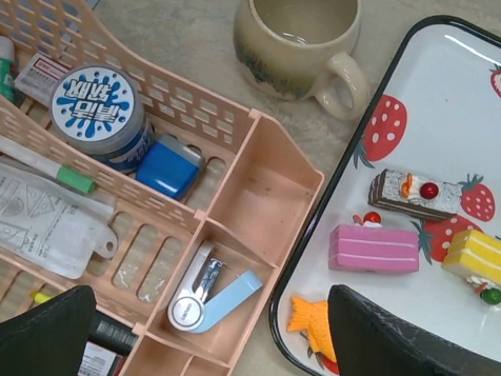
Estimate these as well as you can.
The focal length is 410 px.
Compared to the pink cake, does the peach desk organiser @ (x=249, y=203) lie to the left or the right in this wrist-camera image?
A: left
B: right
A
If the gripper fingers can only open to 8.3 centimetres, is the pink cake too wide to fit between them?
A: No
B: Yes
A
